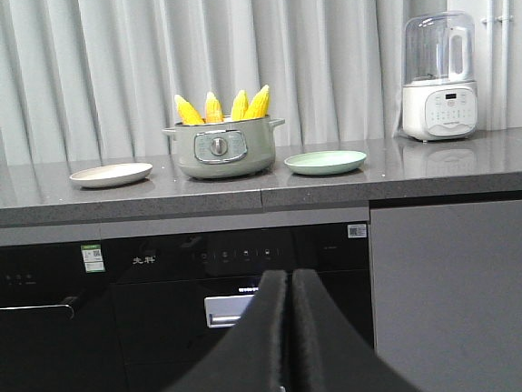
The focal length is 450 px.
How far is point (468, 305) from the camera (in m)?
1.009
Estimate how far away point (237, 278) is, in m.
1.025
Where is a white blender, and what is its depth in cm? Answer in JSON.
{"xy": [438, 78], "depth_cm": 136.3}
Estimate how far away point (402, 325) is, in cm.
103.0
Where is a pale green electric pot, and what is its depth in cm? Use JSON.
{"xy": [223, 148], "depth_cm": 102.5}
